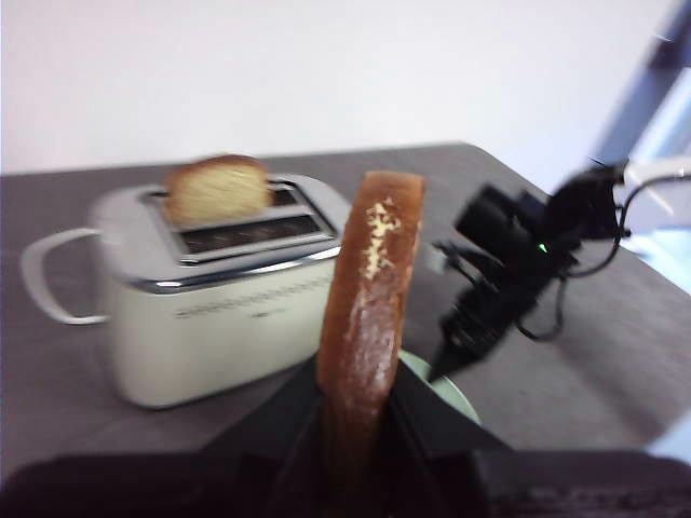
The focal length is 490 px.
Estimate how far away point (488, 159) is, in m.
1.197
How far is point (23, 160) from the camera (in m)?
0.748
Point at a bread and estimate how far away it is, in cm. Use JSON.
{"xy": [219, 189], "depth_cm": 47.8}
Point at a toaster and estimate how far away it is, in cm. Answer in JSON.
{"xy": [214, 308], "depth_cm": 42.5}
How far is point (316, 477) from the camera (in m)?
0.101
